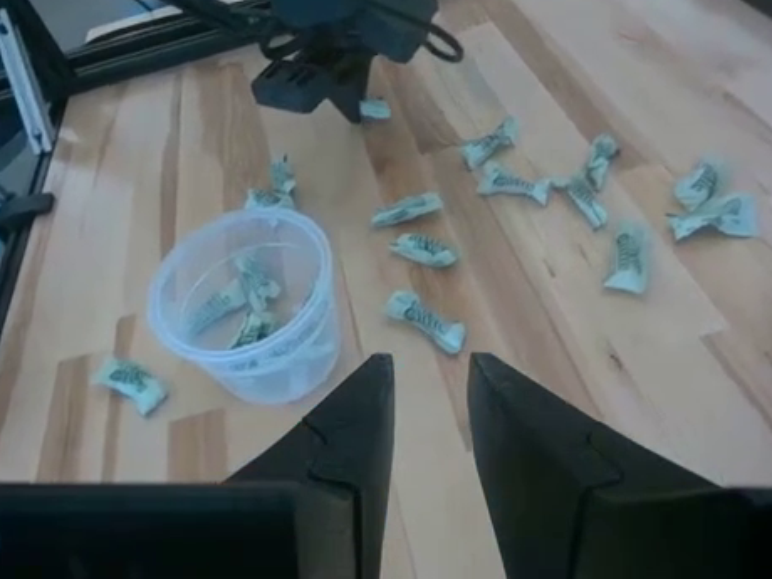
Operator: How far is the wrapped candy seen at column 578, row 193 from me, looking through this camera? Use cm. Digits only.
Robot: 40.1
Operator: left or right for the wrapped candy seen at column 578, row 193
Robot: right
